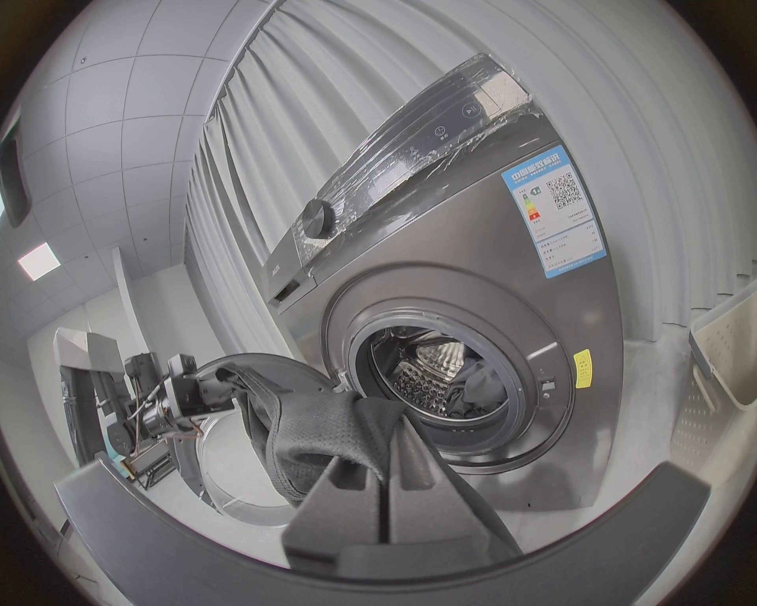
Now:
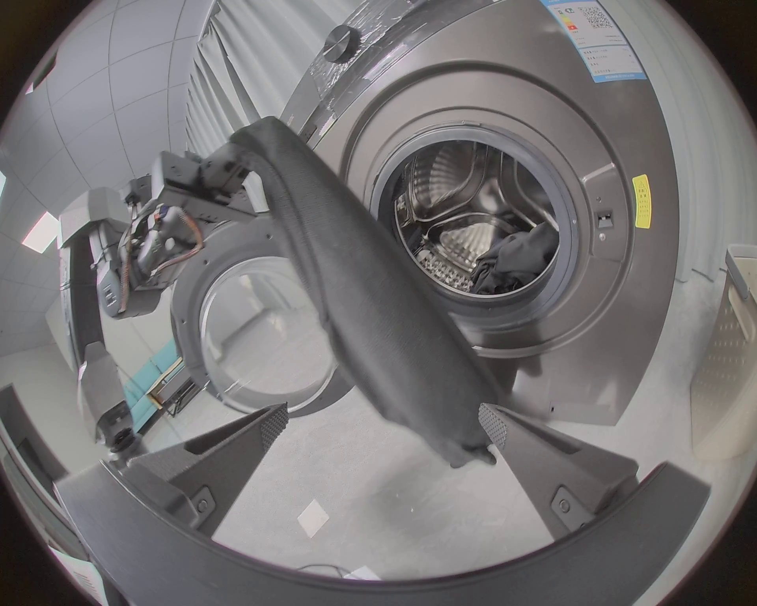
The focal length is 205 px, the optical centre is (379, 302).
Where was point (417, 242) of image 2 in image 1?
[396, 358]
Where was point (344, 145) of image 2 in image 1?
[323, 308]
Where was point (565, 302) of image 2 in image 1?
[521, 436]
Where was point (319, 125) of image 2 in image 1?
[301, 284]
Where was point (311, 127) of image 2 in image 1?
[294, 283]
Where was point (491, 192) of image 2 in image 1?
hidden
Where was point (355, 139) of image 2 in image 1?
[333, 304]
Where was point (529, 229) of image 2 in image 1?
hidden
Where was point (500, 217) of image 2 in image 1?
hidden
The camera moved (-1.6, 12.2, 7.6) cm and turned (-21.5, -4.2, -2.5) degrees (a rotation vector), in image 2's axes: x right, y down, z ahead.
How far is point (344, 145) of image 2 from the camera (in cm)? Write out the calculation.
Same point in image 1: (323, 308)
Lens distortion: too large to triangulate
Depth by eye ≈ 28.0 cm
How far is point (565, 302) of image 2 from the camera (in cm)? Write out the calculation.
Same point in image 1: (521, 436)
Lens distortion: too large to triangulate
Depth by eye ≈ 22.3 cm
